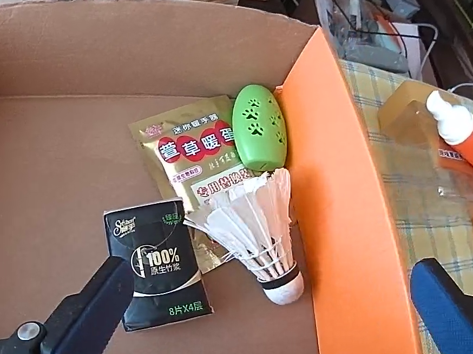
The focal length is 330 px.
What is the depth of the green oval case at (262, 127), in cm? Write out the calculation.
Actual size ≈ 4.1 cm
Opposite edges: (233, 132), (285, 124)
Size in the image = √((285 − 233)² + (132 − 124)²) = 53 px
Distance from the camera = focal length × actual size / size in the image = 330 × 4.1 / 53 = 25.5 cm
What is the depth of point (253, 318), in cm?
20.4
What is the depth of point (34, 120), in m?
0.219
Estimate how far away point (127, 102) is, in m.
0.254
